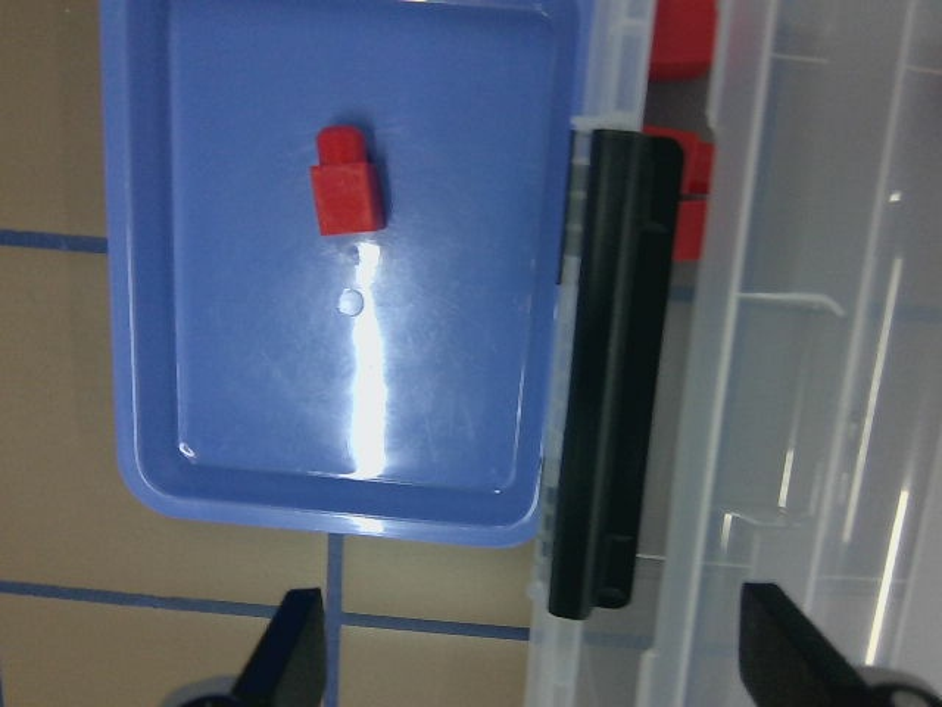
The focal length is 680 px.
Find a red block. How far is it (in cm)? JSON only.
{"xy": [345, 183], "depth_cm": 36.9}
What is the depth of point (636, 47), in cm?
21.9
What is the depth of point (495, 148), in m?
0.39
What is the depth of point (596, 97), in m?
0.23
